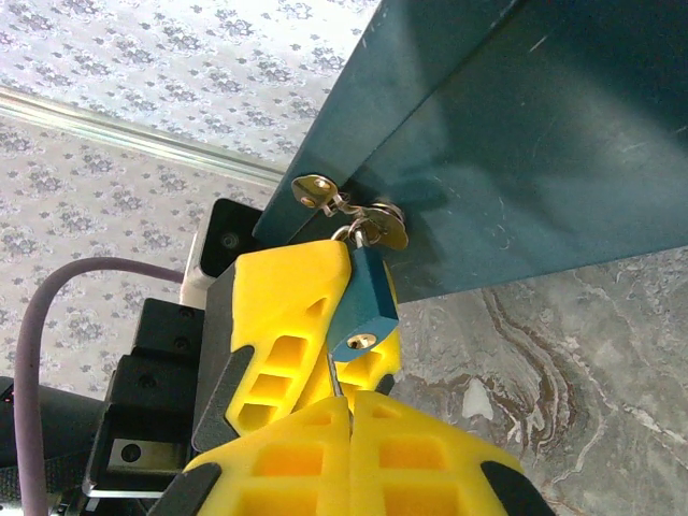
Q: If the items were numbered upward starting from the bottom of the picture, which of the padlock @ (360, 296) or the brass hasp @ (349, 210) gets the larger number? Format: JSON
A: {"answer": "the brass hasp"}
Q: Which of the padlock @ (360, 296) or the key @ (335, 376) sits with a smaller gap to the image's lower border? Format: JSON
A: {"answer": "the key"}
